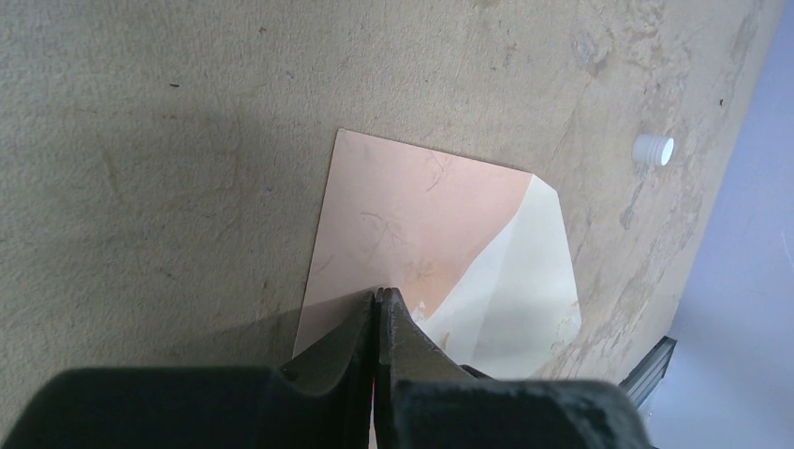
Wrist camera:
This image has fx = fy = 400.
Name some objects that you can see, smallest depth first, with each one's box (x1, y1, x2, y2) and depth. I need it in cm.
1. pink folded paper: [294, 130, 581, 378]; 18.7 cm
2. white plastic bottle cap: [633, 134, 674, 166]; 28.0 cm
3. black plastic part: [619, 337, 677, 408]; 58.0 cm

